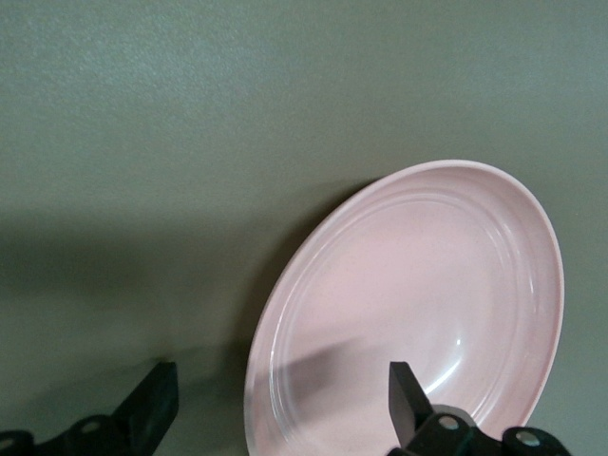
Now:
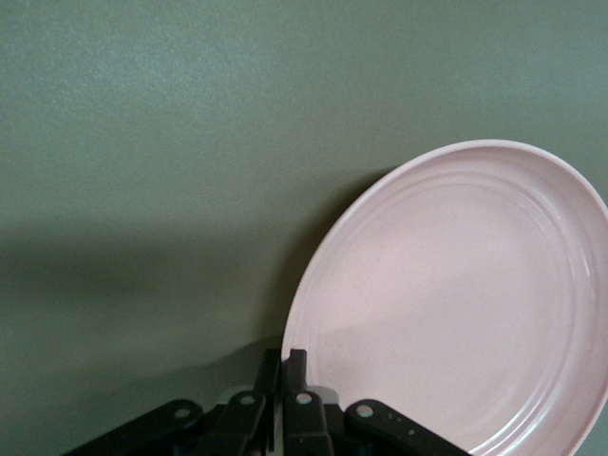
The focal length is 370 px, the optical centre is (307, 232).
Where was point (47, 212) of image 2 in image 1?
[30, 210]
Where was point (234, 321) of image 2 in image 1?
[226, 323]
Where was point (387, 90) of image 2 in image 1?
[386, 87]
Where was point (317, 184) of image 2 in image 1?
[313, 183]
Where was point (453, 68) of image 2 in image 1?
[455, 65]
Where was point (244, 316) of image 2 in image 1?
[237, 318]
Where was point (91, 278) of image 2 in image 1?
[77, 279]
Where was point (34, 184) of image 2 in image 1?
[16, 181]
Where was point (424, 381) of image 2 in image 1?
hidden
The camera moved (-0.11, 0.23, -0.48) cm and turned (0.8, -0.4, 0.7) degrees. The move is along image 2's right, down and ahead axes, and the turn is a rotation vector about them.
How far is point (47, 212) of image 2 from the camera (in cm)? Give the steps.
Same point in image 1: (30, 210)
Lens distortion: small
With the camera's turn undone = (30, 210) rotated by (-0.8, 0.4, -0.7) degrees = (34, 219)
Disparity in x = 34 − 47 = -13 px
Pixels from centre = 34 − 307 = -273 px
Depth = (focal length × move right − pixels from centre × move ahead) ÷ disparity = (370 × (-0.11) − (-273) × (-0.48)) ÷ (-13) = (-40.7 − 131.04) ÷ (-13) = -171.74 ÷ (-13) = 13.2 cm
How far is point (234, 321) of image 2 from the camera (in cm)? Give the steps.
Same point in image 1: (226, 323)
Lens distortion: small
With the camera's turn undone = (226, 323) rotated by (-0.8, 0.4, -0.7) degrees = (230, 329)
Disparity in y = 329 − 321 = 8 px, too small to triangulate
Estimated depth ≈ 16.2 cm
